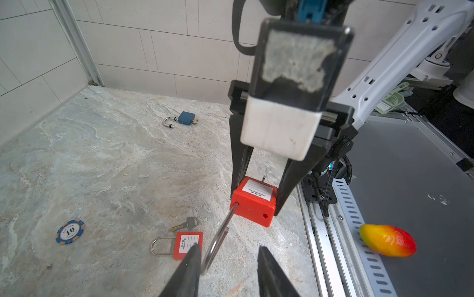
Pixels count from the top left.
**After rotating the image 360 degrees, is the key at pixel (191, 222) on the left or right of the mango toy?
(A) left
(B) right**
(A)

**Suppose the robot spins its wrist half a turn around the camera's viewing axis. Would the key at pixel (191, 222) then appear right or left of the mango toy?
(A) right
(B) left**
(A)

